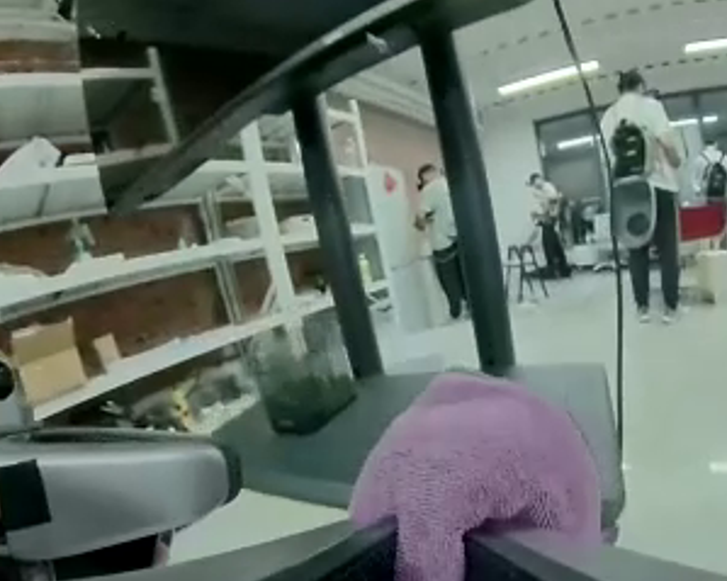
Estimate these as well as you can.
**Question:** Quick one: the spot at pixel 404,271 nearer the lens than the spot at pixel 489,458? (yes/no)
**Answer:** No

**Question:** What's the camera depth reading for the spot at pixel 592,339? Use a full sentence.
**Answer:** The depth of the spot at pixel 592,339 is 7.0 ft.

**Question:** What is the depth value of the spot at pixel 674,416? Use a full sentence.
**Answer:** The distance from the camera to the spot at pixel 674,416 is 3.4 ft.

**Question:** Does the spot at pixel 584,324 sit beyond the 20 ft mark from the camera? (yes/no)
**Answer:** No

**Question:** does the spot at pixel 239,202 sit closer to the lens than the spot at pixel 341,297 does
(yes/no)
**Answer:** No

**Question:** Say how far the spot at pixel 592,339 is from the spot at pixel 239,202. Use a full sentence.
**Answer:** The estimated distance from the spot at pixel 239,202 to the spot at pixel 592,339 is 8.7 ft.

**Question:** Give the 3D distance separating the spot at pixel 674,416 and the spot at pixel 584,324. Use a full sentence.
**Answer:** A string stretched from the spot at pixel 674,416 to the spot at pixel 584,324 would measure 5.1 ft.

